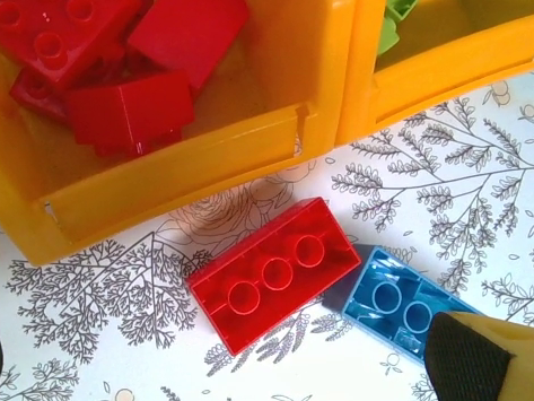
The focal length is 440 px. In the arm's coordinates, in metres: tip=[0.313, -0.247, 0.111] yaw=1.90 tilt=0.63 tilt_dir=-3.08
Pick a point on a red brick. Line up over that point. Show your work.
Red brick: pixel (273, 269)
Spot straight below the gripper: (169, 290)
Error right in the picture: about 0.039 m
Error up in the picture: about 0.009 m
Picture right, in the arm's axes = (cos(yaw), sin(yaw)) = (cos(1.90), sin(1.90)) = (-0.323, 0.946)
Picture up, in the arm's axes = (-sin(yaw), cos(yaw)) = (-0.946, -0.323)
Move = error right * picture right + error up * picture up = 0.039 * (-0.323, 0.946) + 0.009 * (-0.946, -0.323) = (-0.021, 0.034) m
New position = tip + move = (0.313, -0.247) + (-0.021, 0.034) = (0.292, -0.213) m
Length of the move = sqrt((-0.021)^2 + 0.034^2) = 0.040 m
Lined up before moving (within 0.02 m)? 0.040 >= 0.02, so no
